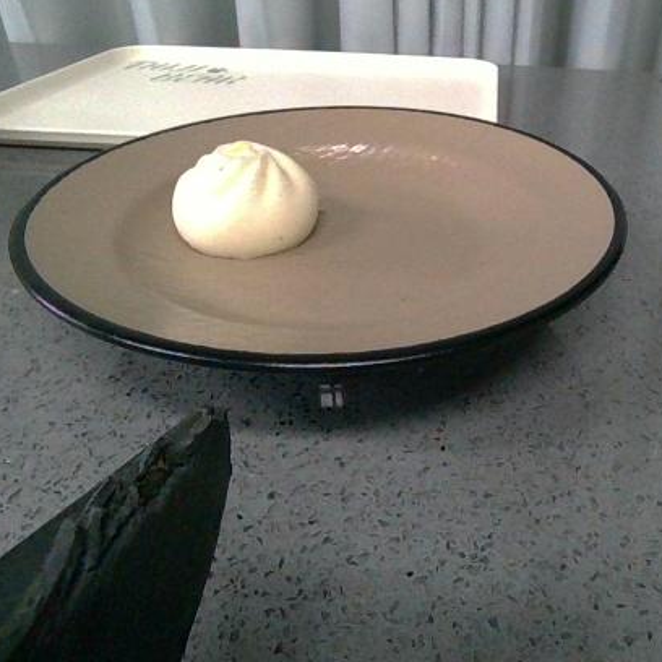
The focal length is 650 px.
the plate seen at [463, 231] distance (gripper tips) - 187 millimetres.
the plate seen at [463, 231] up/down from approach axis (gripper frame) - Down by 53 millimetres.
